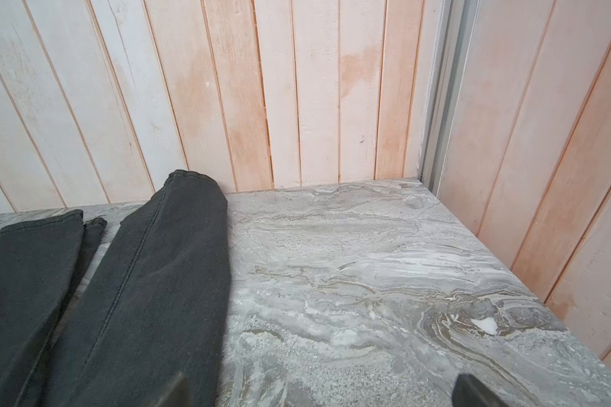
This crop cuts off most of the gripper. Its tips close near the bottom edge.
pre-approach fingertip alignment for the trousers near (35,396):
Left 211 mm / down 101 mm
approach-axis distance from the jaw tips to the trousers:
66 mm
